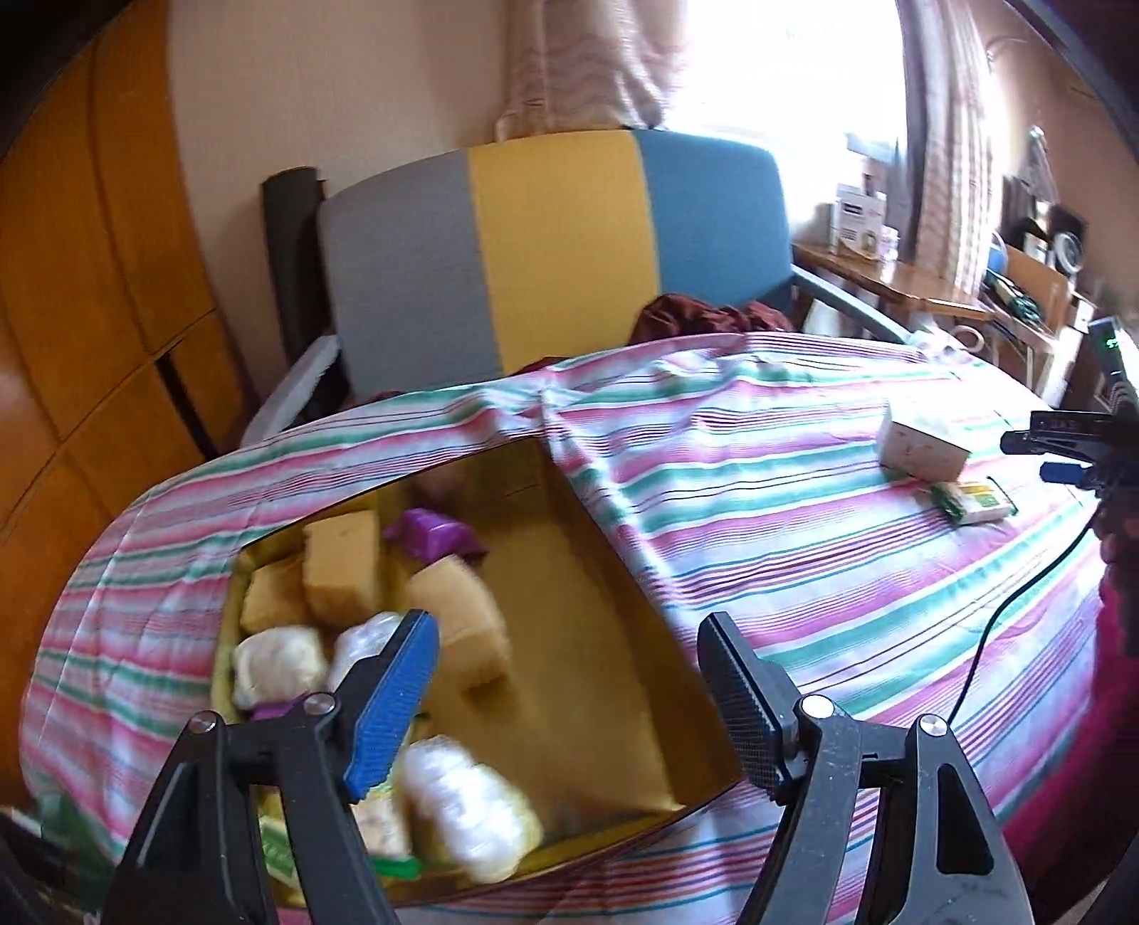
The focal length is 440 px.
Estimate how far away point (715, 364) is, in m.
0.471
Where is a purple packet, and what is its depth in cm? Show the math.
Position in the image: (435, 534)
Edge pixels: (421, 564), (450, 517)
Size in the image = sqrt((450 - 421)**2 + (564 - 517)**2) = 55 px
Real size ~ 3.9 cm
Distance = focal length * real size / size in the image = 440 * 3.9 / 55 = 31.2 cm
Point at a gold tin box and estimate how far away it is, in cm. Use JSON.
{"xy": [599, 641], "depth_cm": 26.2}
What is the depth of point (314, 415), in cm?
94.4
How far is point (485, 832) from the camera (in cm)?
14.8
